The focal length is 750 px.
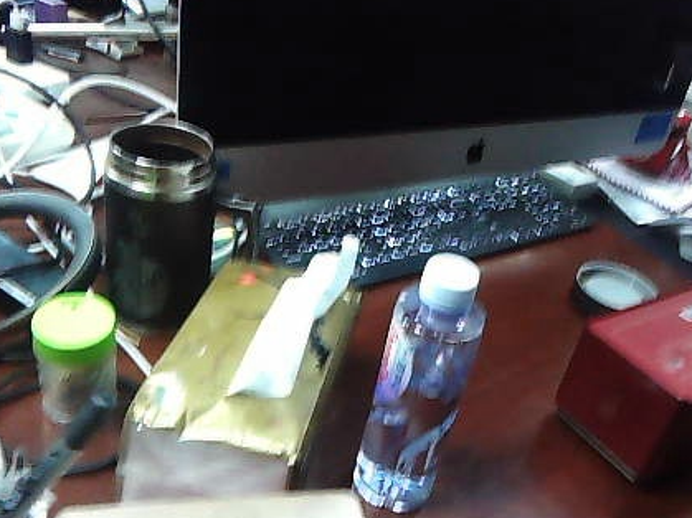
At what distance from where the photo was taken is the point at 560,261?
2.730 ft

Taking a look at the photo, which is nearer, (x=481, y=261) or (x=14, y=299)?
(x=14, y=299)

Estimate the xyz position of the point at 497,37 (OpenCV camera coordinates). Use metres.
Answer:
(0.147, -0.214, 0.731)

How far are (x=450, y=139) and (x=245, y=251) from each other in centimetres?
27.8

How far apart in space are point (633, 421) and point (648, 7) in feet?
1.64

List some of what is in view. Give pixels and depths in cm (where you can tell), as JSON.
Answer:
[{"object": "water bottle", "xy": [415, 381]}, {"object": "monitor", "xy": [461, 12], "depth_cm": 69.1}]

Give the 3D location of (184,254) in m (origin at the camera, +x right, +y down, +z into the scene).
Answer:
(-0.123, -0.003, 0.579)

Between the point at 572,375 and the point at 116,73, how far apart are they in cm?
76.5

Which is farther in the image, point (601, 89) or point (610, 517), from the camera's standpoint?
point (601, 89)

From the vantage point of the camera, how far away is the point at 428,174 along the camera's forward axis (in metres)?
0.78

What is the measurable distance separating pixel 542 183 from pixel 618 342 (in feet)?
1.47

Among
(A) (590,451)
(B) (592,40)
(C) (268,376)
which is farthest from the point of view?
(B) (592,40)

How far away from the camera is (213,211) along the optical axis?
0.58m

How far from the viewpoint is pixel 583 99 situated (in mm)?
847

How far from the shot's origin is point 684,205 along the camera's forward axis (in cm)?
96.9

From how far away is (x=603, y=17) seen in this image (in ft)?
2.60

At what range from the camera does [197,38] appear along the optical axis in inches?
22.55

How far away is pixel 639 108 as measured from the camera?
912 millimetres
